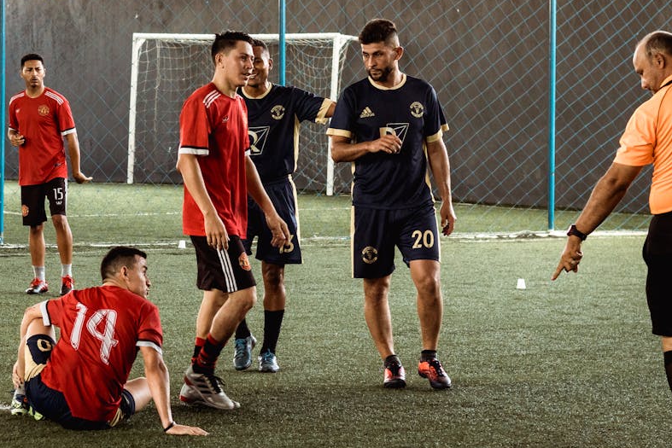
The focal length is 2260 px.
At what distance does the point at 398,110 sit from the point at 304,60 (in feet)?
83.0

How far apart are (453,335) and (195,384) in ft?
12.5

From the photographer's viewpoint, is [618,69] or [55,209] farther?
[618,69]

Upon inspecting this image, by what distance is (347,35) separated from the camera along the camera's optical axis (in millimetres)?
34786

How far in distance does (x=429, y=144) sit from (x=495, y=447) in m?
2.87

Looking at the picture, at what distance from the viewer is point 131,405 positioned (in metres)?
9.50

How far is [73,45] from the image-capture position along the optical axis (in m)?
39.8

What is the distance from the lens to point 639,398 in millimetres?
10450

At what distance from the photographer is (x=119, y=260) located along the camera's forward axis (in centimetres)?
918

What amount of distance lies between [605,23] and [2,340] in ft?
59.7

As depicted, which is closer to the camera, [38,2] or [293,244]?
[293,244]

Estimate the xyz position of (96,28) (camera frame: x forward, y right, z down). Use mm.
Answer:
(39443, -4173, -3401)

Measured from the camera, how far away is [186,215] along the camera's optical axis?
1033cm

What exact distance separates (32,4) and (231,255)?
31017 mm

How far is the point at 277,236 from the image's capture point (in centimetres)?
1103

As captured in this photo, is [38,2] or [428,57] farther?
[38,2]

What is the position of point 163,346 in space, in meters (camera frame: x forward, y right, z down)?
(12.92, -0.98, 0.70)

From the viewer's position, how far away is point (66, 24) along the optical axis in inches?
1573

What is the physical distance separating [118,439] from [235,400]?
5.25 feet

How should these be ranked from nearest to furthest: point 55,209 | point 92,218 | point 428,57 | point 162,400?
1. point 162,400
2. point 55,209
3. point 92,218
4. point 428,57

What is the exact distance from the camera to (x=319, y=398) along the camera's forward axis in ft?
34.4

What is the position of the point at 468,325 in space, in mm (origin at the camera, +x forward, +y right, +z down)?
(14345, 839, 645)

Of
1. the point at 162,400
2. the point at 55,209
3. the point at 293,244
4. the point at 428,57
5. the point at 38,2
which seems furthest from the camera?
the point at 38,2
